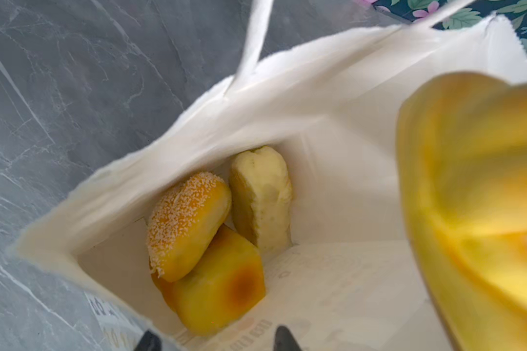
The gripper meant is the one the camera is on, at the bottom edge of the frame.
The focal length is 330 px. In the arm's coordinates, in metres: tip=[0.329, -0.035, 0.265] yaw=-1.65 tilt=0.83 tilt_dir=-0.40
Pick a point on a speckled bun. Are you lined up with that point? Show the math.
Speckled bun: pixel (191, 210)
Going straight down, the gripper lands at: (131, 296)
Error right in the picture ≈ 0.029 m
Error up in the picture ≈ 0.062 m
Picture right, in the arm's axes = (cos(yaw), sin(yaw)) = (cos(-1.65), sin(-1.65)) = (-0.079, -0.997)
Picture up, in the arm's axes = (-sin(yaw), cos(yaw)) = (0.997, -0.079)
Move = error right * picture right + error up * picture up = 0.029 * (-0.079, -0.997) + 0.062 * (0.997, -0.079) = (0.060, -0.034) m
New position = tip + move = (0.329, -0.035) + (0.060, -0.034) = (0.389, -0.069) m
Length of the move = sqrt(0.060^2 + (-0.034)^2) = 0.069 m
Lined up (within 0.02 m)? 0.069 >= 0.02, so no
